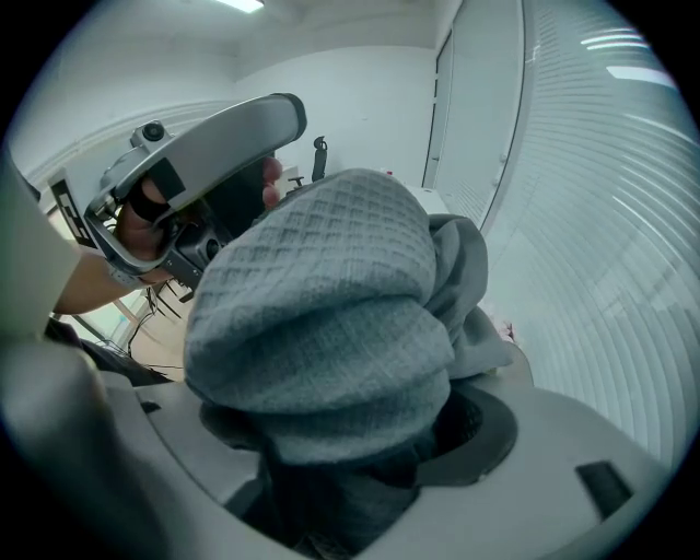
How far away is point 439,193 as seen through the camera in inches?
48.51

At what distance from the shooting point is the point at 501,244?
47.6cm

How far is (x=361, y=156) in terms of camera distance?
212.9 centimetres

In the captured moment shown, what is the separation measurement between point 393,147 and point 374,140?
0.28 metres

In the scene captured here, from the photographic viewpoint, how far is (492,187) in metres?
0.48

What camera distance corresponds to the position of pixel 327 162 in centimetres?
228.7

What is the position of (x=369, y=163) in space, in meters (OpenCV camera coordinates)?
(0.269, -1.742, 2.174)

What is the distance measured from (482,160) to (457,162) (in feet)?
1.20

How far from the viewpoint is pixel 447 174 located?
3.402ft

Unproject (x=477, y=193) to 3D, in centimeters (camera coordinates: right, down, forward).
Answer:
(60.8, -41.9, 63.1)

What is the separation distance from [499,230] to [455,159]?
0.77 m

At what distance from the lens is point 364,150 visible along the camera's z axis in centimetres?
204.7

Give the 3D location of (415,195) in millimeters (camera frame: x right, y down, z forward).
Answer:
(508, -674, 1186)

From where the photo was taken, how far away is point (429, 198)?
3.789 ft

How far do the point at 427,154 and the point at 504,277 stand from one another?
91.18 inches

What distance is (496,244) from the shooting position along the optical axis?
20.07 inches
